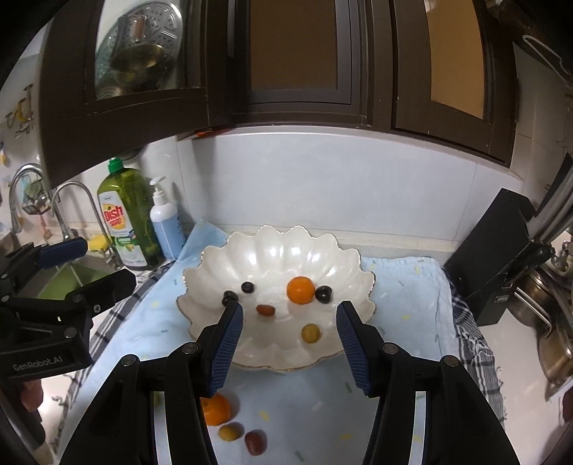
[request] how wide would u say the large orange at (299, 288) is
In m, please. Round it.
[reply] about 0.04 m
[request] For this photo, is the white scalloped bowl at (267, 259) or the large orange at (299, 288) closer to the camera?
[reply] the large orange
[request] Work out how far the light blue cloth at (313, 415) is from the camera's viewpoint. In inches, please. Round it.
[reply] about 8 in
